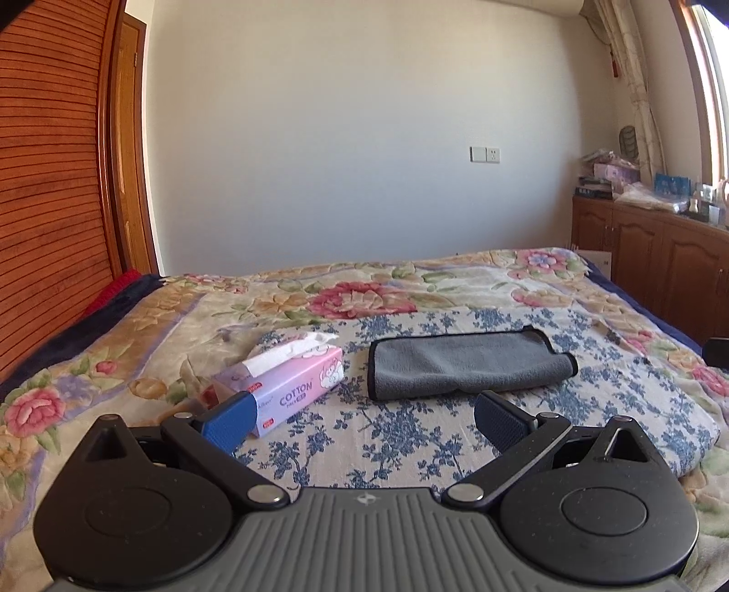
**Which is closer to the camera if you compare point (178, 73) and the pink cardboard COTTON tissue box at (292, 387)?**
the pink cardboard COTTON tissue box at (292, 387)

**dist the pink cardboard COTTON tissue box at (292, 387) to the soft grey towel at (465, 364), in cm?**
around 25.6cm

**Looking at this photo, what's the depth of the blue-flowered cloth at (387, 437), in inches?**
around 14.6in

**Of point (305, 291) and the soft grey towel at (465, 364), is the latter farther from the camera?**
nope

